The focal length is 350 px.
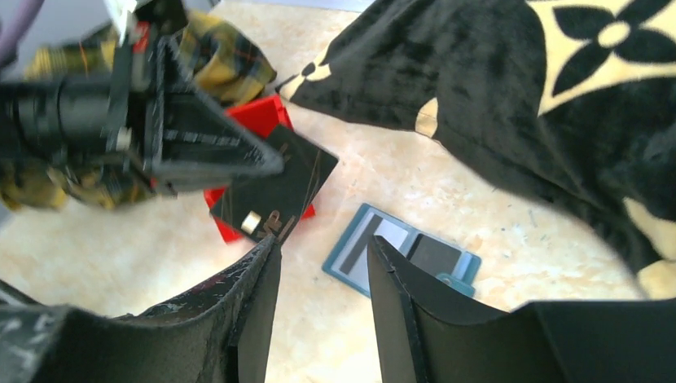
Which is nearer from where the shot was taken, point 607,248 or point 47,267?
point 607,248

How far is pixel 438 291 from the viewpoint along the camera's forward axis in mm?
88

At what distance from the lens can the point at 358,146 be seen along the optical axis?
1.731 ft

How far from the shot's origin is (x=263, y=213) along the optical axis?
0.239 meters

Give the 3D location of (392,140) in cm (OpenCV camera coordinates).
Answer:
(8.1, -7.5, 52.3)

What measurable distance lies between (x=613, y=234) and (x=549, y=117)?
14.7 centimetres

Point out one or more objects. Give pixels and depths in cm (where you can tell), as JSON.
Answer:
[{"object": "holder", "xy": [405, 256]}, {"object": "dark credit card", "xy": [274, 191], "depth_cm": 24.5}]

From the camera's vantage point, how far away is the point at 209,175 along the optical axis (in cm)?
23.0

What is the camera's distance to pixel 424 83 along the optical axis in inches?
18.06

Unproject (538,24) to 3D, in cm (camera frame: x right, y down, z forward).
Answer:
(19.3, -16.1, 33.8)

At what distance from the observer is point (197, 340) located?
5.4 cm

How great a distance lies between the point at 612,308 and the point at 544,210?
17.89 inches

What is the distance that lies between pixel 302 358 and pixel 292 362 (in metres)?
0.011

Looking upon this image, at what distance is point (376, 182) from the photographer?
1.601 ft

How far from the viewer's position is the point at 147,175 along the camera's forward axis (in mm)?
224

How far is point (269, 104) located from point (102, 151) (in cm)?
29.0

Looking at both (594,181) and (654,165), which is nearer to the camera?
(654,165)

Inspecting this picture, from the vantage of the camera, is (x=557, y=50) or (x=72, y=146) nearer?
(x=72, y=146)
